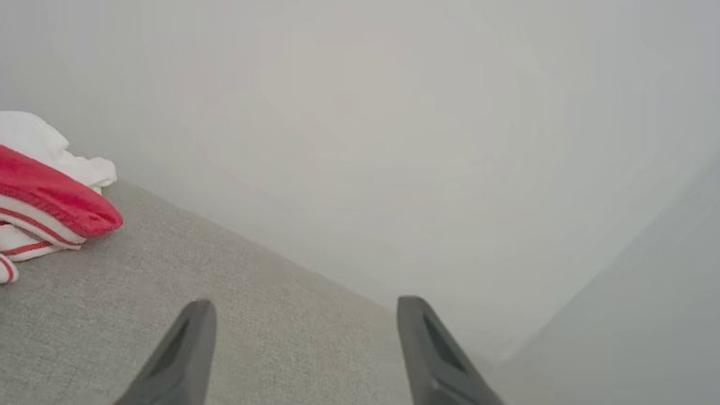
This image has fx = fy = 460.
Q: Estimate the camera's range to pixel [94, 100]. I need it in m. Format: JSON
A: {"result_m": 0.520}
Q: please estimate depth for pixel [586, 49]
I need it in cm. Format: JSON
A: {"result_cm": 61.3}
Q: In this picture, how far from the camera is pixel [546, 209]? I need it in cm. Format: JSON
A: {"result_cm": 71.0}
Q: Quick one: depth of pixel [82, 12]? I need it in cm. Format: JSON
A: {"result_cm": 48.3}
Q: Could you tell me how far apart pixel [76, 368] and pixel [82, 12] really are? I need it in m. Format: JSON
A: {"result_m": 0.433}
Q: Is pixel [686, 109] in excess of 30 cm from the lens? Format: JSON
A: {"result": true}
